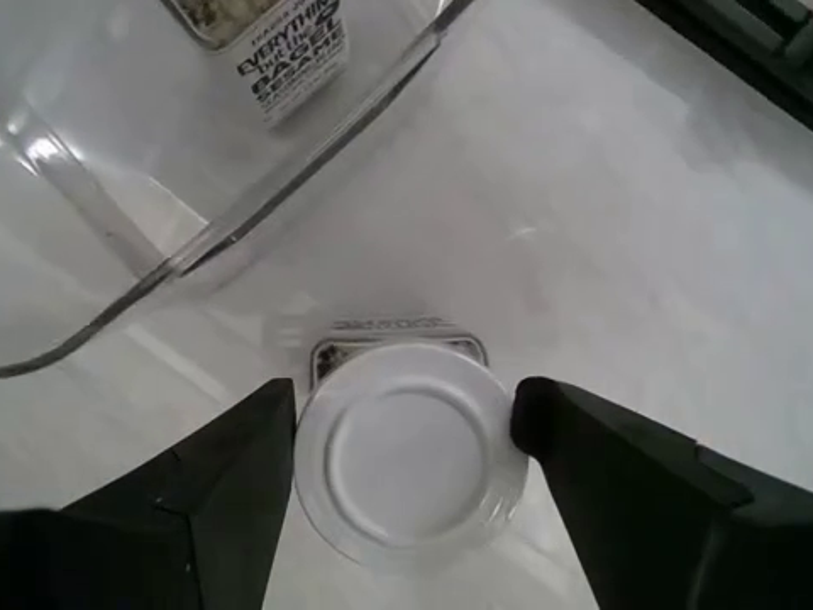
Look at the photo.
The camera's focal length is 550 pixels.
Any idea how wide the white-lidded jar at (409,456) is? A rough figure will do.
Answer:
In reality, the white-lidded jar at (409,456) is 4 centimetres wide.
